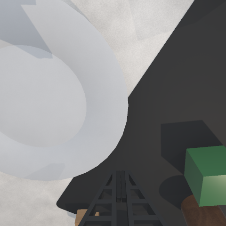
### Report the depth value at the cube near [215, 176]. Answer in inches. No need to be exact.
6 in

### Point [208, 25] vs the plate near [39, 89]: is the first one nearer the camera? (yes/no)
Yes

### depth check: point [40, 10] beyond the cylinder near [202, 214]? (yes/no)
No

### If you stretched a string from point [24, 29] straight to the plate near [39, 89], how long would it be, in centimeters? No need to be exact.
5 cm

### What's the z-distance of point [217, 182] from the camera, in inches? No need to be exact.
6 in

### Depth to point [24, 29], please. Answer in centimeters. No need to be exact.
13 cm

